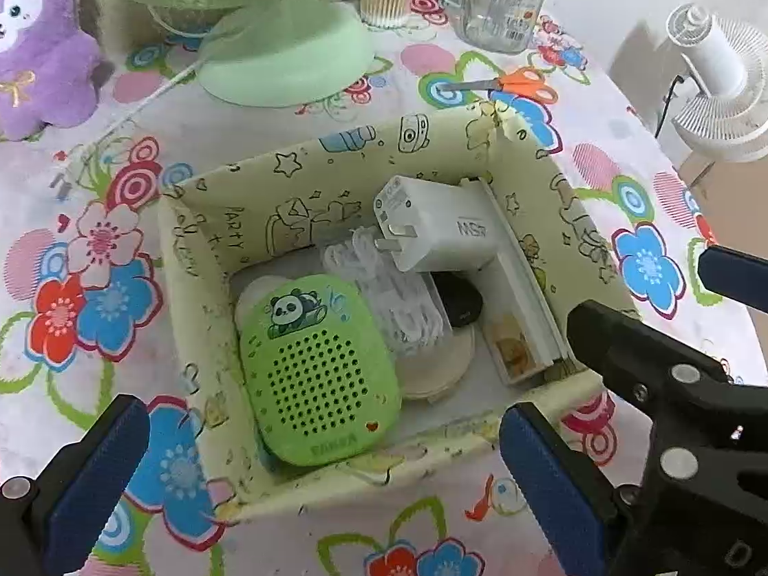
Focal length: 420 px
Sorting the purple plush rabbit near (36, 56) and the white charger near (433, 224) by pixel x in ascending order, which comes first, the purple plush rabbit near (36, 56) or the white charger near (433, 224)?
the purple plush rabbit
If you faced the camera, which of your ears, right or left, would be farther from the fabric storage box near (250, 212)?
left
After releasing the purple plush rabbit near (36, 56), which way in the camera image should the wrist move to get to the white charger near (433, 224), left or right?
right
